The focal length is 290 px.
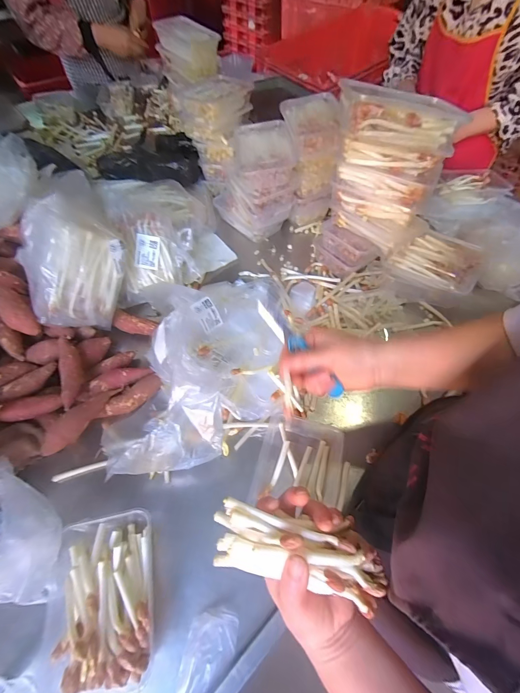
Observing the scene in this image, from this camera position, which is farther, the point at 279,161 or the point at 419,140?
the point at 279,161

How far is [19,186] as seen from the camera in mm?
520

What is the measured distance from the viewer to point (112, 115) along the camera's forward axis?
1.045 meters

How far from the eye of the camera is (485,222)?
62.5 cm

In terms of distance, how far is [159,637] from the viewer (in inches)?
13.47

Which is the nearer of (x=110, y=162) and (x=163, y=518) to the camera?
(x=163, y=518)

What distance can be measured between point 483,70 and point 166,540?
49.05 inches

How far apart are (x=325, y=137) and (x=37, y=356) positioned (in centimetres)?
63.5

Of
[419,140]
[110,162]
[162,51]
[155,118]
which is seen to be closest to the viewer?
[419,140]

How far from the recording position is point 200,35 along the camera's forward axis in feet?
2.774

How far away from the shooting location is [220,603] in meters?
0.361

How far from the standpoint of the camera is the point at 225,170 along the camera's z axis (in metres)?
0.713

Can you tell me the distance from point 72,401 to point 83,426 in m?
0.041

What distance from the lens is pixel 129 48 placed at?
3.562ft

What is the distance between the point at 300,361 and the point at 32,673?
45.6 cm

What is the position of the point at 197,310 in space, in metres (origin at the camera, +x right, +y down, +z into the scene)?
(-0.108, -0.063, 0.511)

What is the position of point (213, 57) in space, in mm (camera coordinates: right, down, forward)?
(-128, -794, 805)

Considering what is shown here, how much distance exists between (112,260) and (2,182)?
23.9 cm

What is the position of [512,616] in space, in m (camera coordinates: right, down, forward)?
(0.118, 0.126, 0.136)

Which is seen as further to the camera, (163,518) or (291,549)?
(163,518)

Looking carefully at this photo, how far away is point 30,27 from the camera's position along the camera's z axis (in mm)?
984

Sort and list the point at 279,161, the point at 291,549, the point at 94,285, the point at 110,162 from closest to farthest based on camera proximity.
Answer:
the point at 291,549
the point at 94,285
the point at 279,161
the point at 110,162

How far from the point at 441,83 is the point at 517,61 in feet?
0.517
